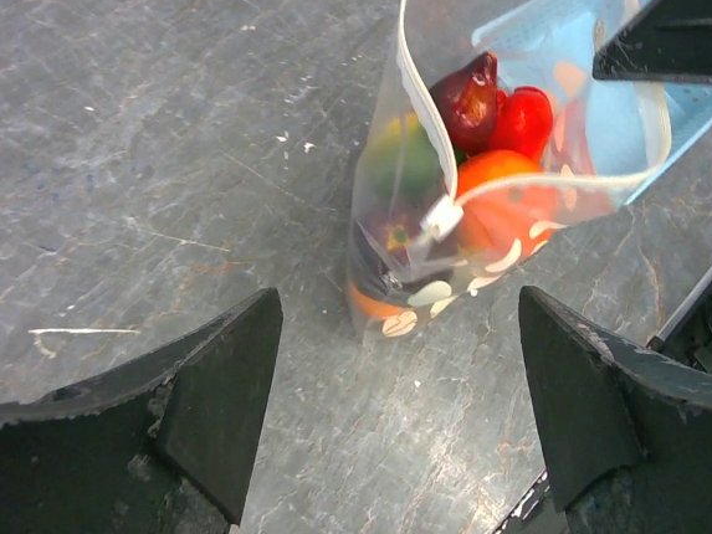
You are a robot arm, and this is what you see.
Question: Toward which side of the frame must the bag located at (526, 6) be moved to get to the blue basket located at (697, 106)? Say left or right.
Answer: right

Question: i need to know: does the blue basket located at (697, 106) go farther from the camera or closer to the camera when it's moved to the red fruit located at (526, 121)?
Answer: closer

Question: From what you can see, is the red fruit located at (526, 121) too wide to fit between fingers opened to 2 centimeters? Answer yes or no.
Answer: Yes

